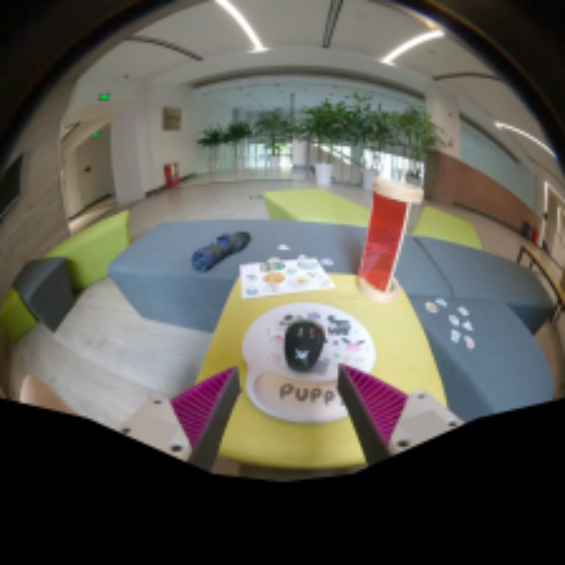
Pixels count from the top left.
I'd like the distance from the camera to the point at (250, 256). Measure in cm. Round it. 71 centimetres.
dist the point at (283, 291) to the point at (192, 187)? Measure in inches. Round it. 179 inches.
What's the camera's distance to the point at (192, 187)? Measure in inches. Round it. 161 inches.
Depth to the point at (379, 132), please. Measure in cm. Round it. 294 centimetres.
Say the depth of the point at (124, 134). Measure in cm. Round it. 290 centimetres.
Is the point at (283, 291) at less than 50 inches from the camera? Yes.
